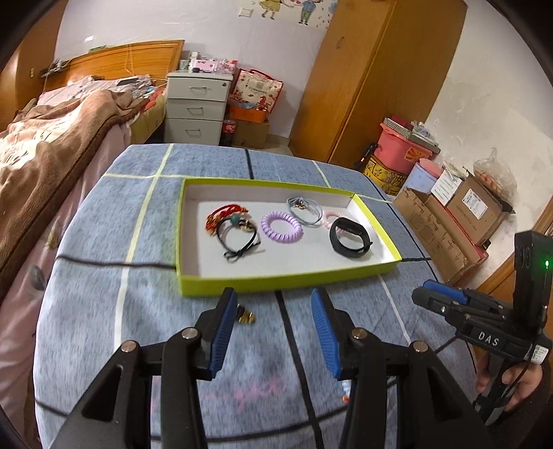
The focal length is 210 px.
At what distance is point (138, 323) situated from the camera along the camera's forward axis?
0.481 feet

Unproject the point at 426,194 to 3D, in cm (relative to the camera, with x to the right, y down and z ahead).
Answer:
(69.7, -19.9, 76.8)

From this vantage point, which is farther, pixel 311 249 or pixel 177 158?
pixel 177 158

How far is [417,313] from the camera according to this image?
0.239 m

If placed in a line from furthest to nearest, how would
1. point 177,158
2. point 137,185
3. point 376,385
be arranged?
1. point 177,158
2. point 137,185
3. point 376,385

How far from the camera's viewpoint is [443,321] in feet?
0.781

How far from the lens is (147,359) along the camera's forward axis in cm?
6.2

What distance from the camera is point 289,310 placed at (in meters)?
0.200

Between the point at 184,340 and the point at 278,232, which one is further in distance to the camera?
the point at 278,232

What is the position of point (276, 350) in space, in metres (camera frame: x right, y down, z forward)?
(0.003, 0.100, 0.169)

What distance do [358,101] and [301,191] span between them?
3.048 ft

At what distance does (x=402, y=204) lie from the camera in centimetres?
73.3

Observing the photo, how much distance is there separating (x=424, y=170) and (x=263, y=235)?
102.2 centimetres

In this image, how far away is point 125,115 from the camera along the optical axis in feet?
2.194

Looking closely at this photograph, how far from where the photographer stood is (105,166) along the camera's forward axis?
1.545 ft

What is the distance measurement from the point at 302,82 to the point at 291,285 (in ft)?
5.962

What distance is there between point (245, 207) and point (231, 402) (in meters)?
0.235

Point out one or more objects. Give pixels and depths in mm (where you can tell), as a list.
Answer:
- black band (350, 238)
- red beaded cord (225, 214)
- pink bin (403, 145): 872 mm
- yellow-green tray (277, 278): 188 mm
- wooden wardrobe (373, 76): 753 mm
- purple coil tie (282, 227)
